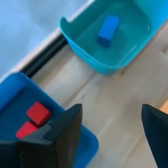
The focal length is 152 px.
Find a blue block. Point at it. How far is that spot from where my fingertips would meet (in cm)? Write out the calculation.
Where the fingertips would meet: pixel (114, 111), depth ~ 11.0 cm
Blue block: pixel (108, 29), depth ~ 31.4 cm
Forward = object depth - fingertip depth = 31.4 - 11.0 = 20.4 cm
Right of the fingertips ~ 0.7 cm
Down from the fingertips ~ -13.6 cm
Total distance = sqrt(forward**2 + right**2 + down**2) = sqrt(20.4**2 + 0.7**2 + (-13.6)**2) = 24.5 cm
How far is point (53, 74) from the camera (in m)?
0.32
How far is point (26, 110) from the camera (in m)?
0.29
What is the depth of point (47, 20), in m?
1.29
